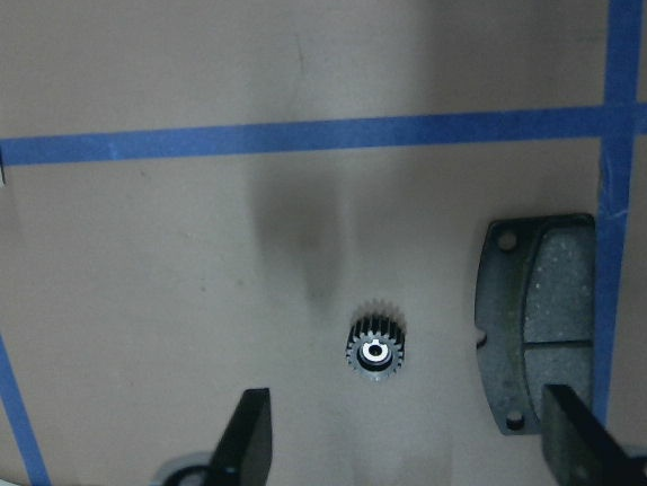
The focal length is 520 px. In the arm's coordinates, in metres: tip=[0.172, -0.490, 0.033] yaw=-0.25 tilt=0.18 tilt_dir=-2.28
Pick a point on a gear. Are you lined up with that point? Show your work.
Gear: pixel (374, 347)
Where the gripper would land: (405, 349)
Offset right in the image ≈ -0.011 m
Offset up in the image ≈ -0.001 m
Image right, in the arm's axes = (cos(yaw), sin(yaw)) = (cos(-0.25), sin(-0.25)) = (0.969, -0.247)
Image up, in the arm's axes = (-sin(yaw), cos(yaw)) = (0.247, 0.969)
Move = offset right · image right + offset up · image up = -0.011 · (0.969, -0.247) + (-0.001) · (0.247, 0.969) = (-0.011, 0.002) m
New position = tip + move = (0.172, -0.490) + (-0.011, 0.002) = (0.161, -0.488) m
Distance to move = √((-0.011)² + 0.002²) = 0.011 m
Lined up (within 0.02 m)? 0.011 < 0.02, so yes
